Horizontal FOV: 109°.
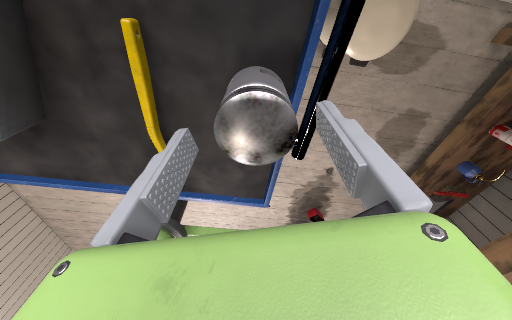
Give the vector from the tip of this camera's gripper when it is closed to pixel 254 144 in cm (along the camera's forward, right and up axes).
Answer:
(-0.7, 0.2, -1.4)

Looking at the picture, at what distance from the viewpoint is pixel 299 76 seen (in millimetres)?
174

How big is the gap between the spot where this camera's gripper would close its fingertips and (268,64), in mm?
75

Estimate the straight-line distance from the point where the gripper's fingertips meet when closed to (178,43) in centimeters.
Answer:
10.6

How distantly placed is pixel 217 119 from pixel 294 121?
5.5 centimetres

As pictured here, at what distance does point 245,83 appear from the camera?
135mm

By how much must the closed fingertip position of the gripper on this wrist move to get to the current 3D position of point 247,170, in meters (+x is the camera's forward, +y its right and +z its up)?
(0.115, -0.009, -0.040)

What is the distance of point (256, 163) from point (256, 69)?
0.085 metres

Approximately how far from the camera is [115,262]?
1.94 inches

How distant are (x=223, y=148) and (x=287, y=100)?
6.0 centimetres

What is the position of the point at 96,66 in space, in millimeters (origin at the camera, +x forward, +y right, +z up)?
(177, -154, 90)

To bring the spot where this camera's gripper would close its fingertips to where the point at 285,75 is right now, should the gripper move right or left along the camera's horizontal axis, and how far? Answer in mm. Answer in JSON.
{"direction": "right", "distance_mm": 32}

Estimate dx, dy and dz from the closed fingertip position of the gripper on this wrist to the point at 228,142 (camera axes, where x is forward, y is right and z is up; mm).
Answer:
(-5, -18, -12)

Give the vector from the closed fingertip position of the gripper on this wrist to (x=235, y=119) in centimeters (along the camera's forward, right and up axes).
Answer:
(-1.7, -1.1, 0.2)

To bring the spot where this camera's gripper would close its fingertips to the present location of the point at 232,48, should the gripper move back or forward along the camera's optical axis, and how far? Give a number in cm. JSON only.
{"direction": "forward", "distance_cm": 2.4}

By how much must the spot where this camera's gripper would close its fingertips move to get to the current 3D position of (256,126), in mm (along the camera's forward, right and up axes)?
(-16, 3, -2)

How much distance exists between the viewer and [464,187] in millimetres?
1303

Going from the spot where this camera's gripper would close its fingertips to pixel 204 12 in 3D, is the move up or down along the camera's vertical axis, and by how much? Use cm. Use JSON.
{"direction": "up", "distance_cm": 9.6}

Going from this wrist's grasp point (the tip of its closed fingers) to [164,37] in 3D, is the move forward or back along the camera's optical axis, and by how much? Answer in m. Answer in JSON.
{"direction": "forward", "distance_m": 0.019}

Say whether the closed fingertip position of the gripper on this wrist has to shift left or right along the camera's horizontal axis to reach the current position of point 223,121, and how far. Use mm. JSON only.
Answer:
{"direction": "left", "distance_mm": 20}
